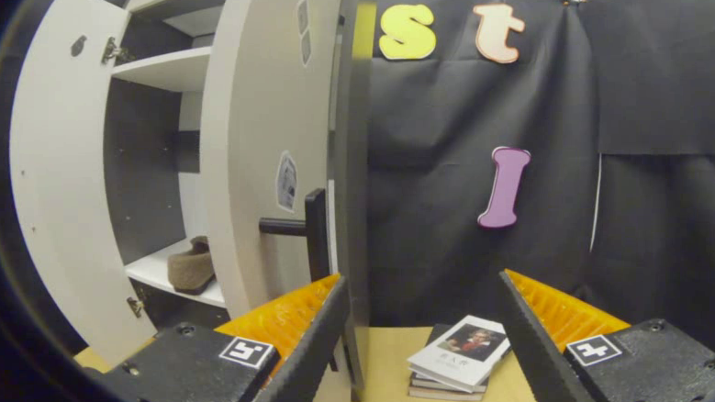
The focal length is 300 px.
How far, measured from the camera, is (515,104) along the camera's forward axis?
31.44 inches

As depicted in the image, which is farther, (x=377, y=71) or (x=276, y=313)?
(x=377, y=71)

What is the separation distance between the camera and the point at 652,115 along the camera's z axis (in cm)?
47.2

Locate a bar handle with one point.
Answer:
(301, 228)

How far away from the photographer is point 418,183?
883 millimetres

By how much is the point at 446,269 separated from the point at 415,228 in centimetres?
19.4

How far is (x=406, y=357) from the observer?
0.768 m

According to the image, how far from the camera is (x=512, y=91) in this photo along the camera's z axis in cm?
80.1

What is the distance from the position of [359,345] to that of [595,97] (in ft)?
3.589

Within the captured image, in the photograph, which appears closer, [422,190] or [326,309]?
[326,309]

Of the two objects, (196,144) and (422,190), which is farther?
(422,190)

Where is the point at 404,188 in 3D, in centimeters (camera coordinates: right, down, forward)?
(14.3, -4.2, 88.9)

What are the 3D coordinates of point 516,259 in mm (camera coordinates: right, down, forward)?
(526, 244, 880)

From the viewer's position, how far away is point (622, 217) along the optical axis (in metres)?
0.650

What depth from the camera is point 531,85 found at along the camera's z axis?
772mm

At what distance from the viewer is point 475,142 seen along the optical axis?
0.843m

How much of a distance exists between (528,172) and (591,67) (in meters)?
0.519

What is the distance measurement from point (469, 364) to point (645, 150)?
82.9cm
